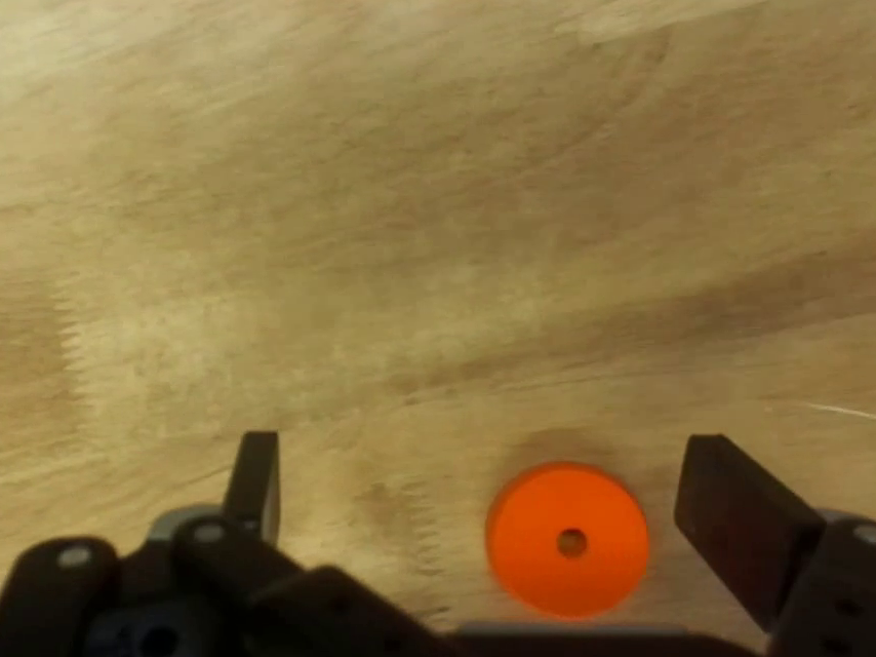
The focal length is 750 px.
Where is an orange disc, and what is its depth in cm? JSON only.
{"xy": [564, 530], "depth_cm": 17.8}
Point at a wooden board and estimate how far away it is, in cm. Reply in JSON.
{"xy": [473, 239], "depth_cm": 18.6}
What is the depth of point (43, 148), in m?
0.197
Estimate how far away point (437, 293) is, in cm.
18.7
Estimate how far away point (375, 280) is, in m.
0.189
